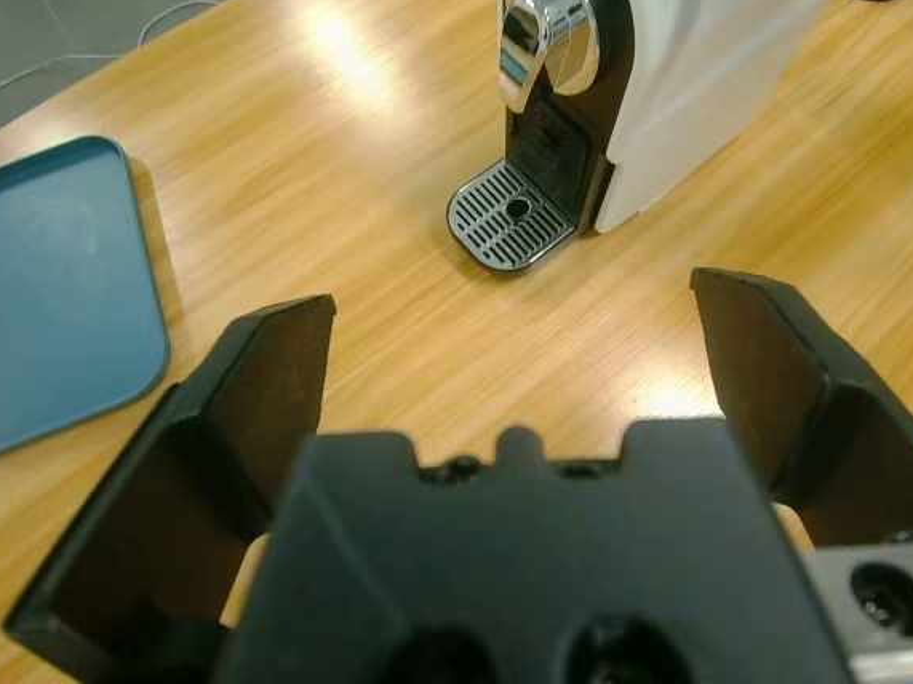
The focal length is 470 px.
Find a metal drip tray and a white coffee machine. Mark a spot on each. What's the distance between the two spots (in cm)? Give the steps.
Metal drip tray: pixel (501, 216), depth ≈ 36.2 cm
White coffee machine: pixel (653, 29), depth ≈ 20.2 cm
Difference across the image ≈ 7.8 cm
Depth difference = 36.2 − 20.2 = 16.0 cm
Total distance = √(difference across the image² + depth difference²) = √(7.8² + 16.0²) = 17.8 cm
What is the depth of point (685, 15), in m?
0.207
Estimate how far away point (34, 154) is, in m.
0.383
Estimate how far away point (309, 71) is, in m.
0.432
